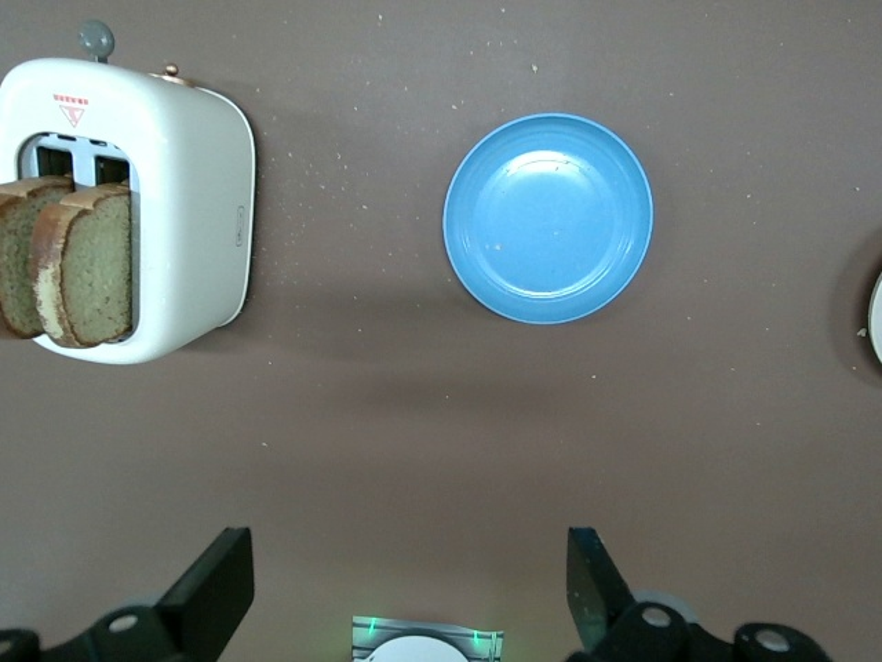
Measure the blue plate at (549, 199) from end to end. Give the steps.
True size ≈ 19.6 cm
Endpoints: (548, 115), (548, 323)
Size in the image = 323 - 115 = 208 px
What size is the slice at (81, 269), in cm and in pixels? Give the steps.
True size ≈ 10.3 cm
Endpoints: (79, 191), (83, 347)
Size in the image = sqrt((83 - 79)^2 + (347 - 191)^2) = 156 px
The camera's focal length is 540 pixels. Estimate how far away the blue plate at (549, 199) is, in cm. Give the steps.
Distance = focal length * true size / size in the image = 540 * 19.6 / 208 = 50.9 cm
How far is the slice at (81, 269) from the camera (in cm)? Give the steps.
Distance = focal length * true size / size in the image = 540 * 10.3 / 156 = 35.7 cm
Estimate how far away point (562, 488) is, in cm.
61.7
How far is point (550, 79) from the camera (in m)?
0.493
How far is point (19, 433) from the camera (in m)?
0.623
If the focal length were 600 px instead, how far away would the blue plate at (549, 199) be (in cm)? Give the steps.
Distance = focal length * true size / size in the image = 600 * 19.6 / 208 = 56.5 cm
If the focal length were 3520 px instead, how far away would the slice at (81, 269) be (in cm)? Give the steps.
Distance = focal length * true size / size in the image = 3520 * 10.3 / 156 = 232.4 cm
